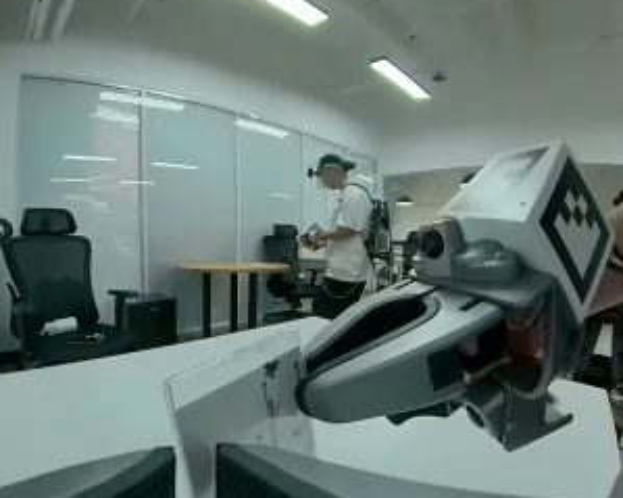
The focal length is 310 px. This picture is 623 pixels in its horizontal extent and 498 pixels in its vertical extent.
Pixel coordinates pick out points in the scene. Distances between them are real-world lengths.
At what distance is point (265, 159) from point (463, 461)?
11.801 feet

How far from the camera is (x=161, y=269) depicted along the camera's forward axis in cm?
261.2

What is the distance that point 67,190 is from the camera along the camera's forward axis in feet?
6.41

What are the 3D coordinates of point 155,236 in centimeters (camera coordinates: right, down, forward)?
(-135.1, -14.4, 256.5)

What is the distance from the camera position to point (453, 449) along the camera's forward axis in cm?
33.7

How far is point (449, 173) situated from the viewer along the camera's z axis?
5488mm

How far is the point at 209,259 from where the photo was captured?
3.03 m

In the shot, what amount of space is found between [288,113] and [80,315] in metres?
3.39

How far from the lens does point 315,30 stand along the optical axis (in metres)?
3.58

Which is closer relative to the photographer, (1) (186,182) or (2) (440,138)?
(1) (186,182)

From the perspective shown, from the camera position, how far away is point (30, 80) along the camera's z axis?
5.522ft

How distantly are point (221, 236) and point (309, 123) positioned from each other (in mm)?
2051

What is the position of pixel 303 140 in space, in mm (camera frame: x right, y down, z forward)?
(-63, -1382, 4140)

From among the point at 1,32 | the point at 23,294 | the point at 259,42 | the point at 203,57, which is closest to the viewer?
the point at 23,294

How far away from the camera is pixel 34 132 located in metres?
1.73

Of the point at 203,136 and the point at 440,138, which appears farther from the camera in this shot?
the point at 440,138

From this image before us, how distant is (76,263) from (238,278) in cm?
176.6

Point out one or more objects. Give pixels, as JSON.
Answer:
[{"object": "card", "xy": [236, 407]}]
